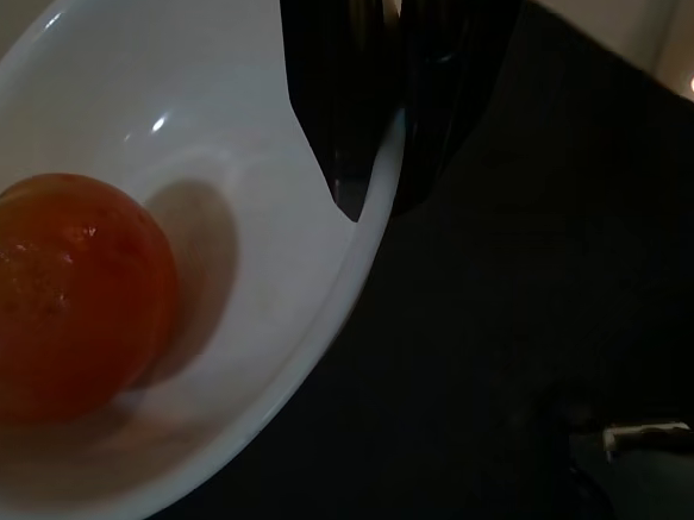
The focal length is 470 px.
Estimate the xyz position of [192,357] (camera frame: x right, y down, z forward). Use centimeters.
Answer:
(-4.3, 2.7, 13.0)

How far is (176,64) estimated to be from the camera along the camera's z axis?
0.560 ft

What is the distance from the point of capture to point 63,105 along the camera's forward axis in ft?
0.570

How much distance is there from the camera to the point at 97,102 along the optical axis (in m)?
0.174

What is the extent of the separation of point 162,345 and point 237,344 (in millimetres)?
28

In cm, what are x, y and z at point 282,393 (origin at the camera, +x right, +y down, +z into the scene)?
(-1.0, 2.1, 7.4)

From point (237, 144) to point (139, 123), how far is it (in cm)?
4.0

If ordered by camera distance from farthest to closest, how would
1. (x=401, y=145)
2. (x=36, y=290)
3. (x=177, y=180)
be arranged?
(x=177, y=180), (x=36, y=290), (x=401, y=145)

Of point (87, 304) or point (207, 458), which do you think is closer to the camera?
point (207, 458)

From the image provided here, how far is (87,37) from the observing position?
172 millimetres

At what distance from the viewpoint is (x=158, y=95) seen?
172 millimetres

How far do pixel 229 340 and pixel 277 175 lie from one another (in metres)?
0.055

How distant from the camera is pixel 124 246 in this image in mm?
117

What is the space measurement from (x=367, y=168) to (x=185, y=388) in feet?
0.270

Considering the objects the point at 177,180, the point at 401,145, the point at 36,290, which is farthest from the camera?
the point at 177,180

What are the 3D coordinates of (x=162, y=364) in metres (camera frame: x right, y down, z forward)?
(-0.054, 0.031, 0.136)

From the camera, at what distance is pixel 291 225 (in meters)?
0.140

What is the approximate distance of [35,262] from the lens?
10.2 cm

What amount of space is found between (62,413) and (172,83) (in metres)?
0.120

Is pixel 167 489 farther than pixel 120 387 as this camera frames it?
No

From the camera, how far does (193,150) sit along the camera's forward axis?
0.140 metres

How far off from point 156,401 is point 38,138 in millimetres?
112
